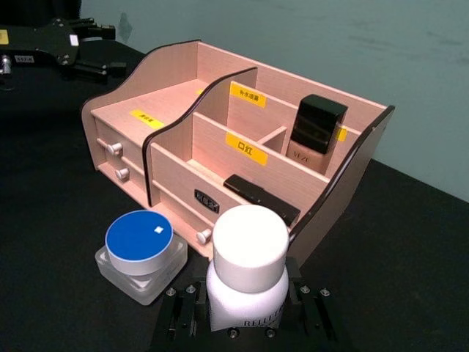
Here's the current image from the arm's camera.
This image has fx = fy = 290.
> Set the gripper width for the lid at (250,235): how wide is it (cm)? Roughly is fine. Spell it out.
three centimetres
